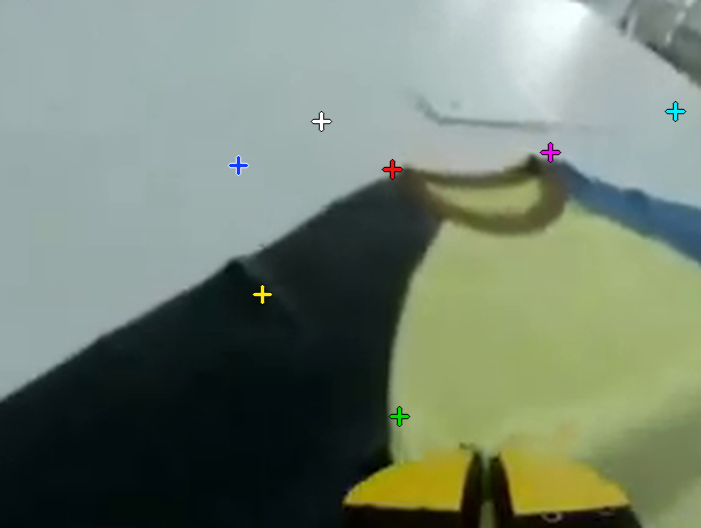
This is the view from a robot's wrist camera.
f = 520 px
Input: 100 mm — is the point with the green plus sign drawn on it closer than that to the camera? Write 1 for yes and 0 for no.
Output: 0
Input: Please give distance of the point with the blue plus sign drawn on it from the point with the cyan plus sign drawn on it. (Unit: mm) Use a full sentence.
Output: As the crow flies, the point with the blue plus sign drawn on it to the point with the cyan plus sign drawn on it is 661 mm.
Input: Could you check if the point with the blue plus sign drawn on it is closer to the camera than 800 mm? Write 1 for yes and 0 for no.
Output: 1
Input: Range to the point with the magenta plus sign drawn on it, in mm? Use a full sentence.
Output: The distance from the camera to the point with the magenta plus sign drawn on it is 429 mm.
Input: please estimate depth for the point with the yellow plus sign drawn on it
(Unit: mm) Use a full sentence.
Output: The depth of the point with the yellow plus sign drawn on it is 251 mm.
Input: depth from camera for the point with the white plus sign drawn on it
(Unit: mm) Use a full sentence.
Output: The depth of the point with the white plus sign drawn on it is 382 mm.
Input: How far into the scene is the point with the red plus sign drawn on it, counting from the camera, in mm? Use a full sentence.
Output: The estimated depth of the point with the red plus sign drawn on it from the camera is 355 mm.
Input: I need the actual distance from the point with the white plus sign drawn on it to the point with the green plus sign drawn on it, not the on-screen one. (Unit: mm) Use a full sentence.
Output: The real-world distance between the point with the white plus sign drawn on it and the point with the green plus sign drawn on it is approximately 244 mm.
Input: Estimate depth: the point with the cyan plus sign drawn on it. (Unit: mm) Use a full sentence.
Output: Seen from the camera, the point with the cyan plus sign drawn on it lies at a depth of 644 mm.
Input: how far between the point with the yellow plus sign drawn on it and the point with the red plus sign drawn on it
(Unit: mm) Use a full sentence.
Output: Taking depth into account, the point with the yellow plus sign drawn on it and the point with the red plus sign drawn on it are 149 mm apart.
